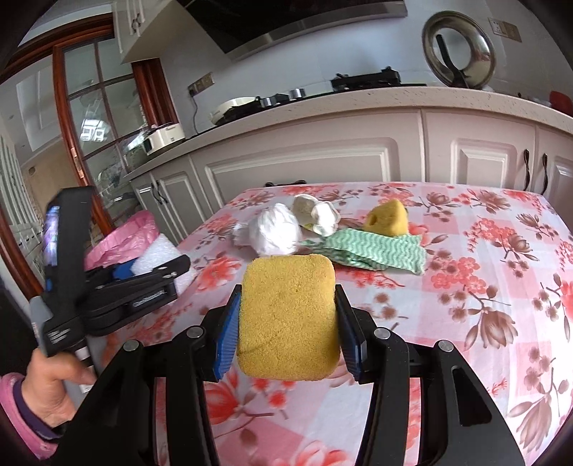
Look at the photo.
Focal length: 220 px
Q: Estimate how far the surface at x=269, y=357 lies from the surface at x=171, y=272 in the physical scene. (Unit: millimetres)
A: It's about 134 mm.
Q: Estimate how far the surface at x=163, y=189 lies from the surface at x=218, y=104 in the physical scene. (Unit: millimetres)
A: It's about 656 mm.
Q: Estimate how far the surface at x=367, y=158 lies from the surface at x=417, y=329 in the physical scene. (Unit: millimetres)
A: It's about 390 mm.
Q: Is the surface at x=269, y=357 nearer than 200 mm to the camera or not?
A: yep
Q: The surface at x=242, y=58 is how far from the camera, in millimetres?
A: Roughly 888 mm from the viewpoint.
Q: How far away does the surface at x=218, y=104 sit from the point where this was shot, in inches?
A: Around 45.6 in.
